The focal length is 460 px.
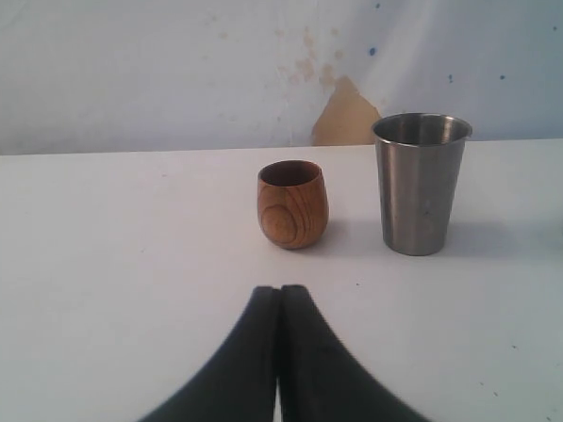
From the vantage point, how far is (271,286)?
0.44m

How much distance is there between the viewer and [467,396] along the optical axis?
0.32 m

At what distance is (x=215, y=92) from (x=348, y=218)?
13.89 inches

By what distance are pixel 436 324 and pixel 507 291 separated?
8.1 cm

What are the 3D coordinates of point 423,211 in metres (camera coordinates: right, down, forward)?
(0.130, 0.000, 0.429)

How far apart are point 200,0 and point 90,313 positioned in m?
0.49

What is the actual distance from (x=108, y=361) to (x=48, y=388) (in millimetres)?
44

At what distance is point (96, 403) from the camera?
33.5 centimetres

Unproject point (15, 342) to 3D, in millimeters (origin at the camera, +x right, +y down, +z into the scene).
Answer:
(-223, 110, 394)

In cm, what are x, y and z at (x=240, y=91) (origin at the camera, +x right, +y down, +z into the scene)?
(-6.7, -19.7, 75.6)

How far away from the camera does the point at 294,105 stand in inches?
30.00

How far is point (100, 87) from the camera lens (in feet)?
2.53

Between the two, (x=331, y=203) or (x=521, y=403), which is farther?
(x=331, y=203)

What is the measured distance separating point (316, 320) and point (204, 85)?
2.334ft

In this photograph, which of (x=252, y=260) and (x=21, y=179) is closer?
(x=252, y=260)

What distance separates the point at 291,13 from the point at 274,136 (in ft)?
0.66

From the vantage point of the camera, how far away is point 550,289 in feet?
1.36

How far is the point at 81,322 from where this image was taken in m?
0.41

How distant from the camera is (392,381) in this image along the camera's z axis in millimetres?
338

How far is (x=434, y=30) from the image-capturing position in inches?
26.96

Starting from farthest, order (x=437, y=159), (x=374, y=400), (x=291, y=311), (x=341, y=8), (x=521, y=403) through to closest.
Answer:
(x=341, y=8) > (x=437, y=159) > (x=521, y=403) > (x=291, y=311) > (x=374, y=400)

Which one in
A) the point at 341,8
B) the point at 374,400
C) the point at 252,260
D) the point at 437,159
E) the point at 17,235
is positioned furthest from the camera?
the point at 341,8

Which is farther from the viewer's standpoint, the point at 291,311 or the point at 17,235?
the point at 17,235
